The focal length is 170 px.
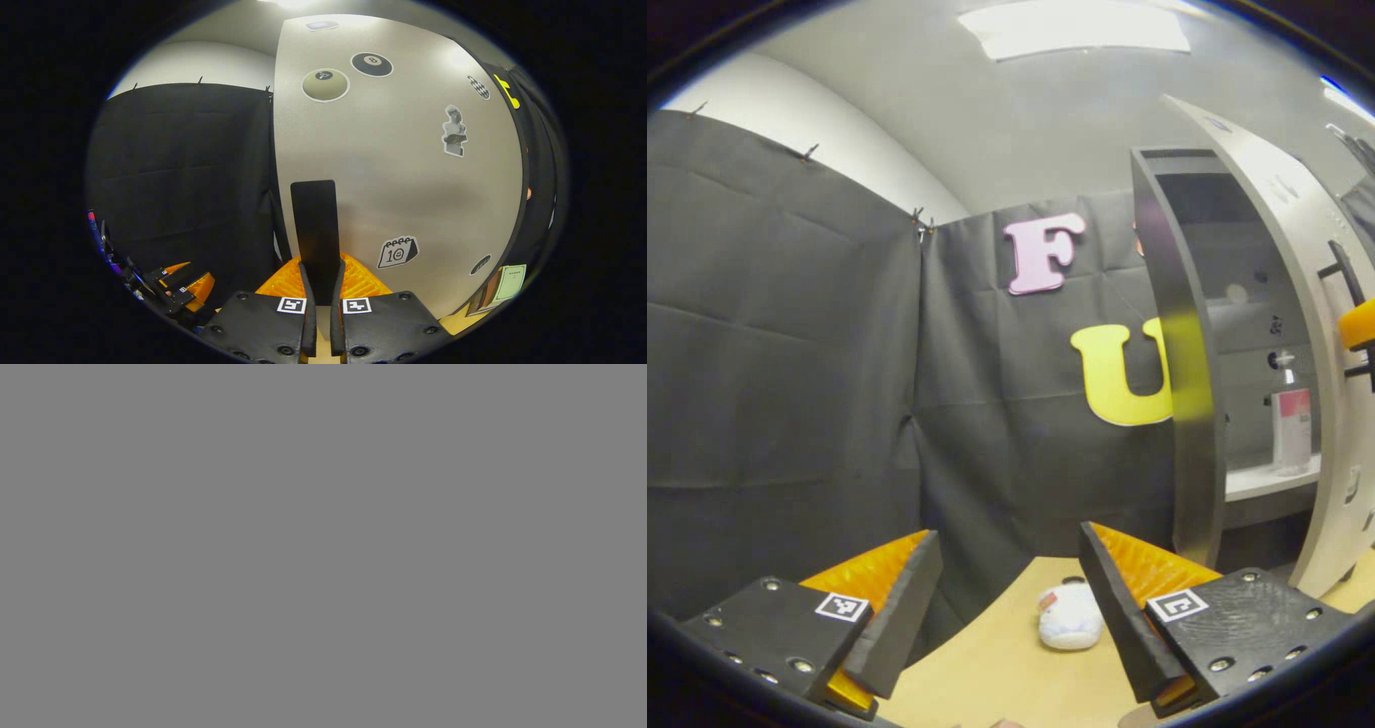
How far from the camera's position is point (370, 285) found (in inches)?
3.27

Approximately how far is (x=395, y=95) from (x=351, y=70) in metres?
0.059

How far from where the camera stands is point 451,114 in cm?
11.1

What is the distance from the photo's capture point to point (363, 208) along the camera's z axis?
0.459 feet

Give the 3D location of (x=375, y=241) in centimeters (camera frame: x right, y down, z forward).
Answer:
(4.9, 6.0, 14.0)

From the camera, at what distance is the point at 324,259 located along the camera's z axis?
0.112m

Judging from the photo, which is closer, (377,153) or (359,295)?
(359,295)

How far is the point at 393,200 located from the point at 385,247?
0.173 feet

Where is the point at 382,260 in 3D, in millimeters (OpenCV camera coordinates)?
(60, 86, 141)

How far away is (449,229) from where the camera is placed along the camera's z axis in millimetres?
123

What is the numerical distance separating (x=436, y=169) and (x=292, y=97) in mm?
169

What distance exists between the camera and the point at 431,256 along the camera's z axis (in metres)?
0.130

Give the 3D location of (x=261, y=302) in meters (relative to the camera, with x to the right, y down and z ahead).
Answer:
(-0.034, 0.071, 0.060)

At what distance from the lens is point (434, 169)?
12.2cm

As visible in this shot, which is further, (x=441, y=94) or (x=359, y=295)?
(x=441, y=94)

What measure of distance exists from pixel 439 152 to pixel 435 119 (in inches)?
1.49

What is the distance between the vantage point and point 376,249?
141mm

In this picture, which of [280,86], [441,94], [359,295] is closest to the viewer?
[359,295]

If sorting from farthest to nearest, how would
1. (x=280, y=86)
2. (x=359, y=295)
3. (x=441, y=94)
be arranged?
(x=280, y=86) → (x=441, y=94) → (x=359, y=295)

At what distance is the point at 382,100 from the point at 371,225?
136mm

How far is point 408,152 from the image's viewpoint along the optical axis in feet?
0.413

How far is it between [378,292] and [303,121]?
17.2 cm

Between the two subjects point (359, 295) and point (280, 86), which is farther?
point (280, 86)
